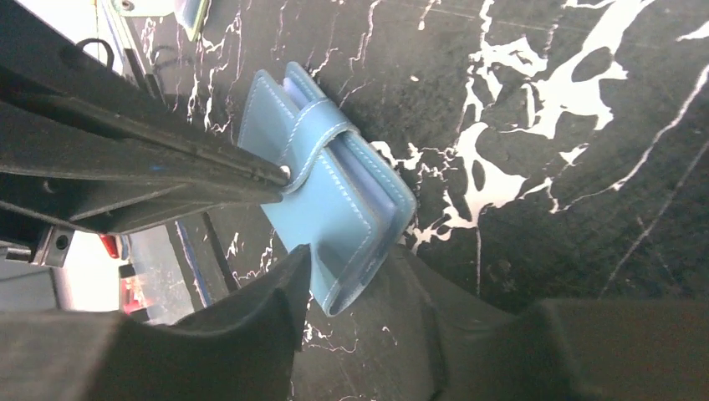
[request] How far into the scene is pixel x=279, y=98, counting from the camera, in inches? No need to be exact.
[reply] 7 in
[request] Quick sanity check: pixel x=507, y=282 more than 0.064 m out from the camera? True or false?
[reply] true
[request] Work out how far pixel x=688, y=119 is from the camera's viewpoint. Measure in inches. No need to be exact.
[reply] 3 in
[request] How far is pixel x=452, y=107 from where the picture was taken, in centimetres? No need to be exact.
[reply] 12 cm
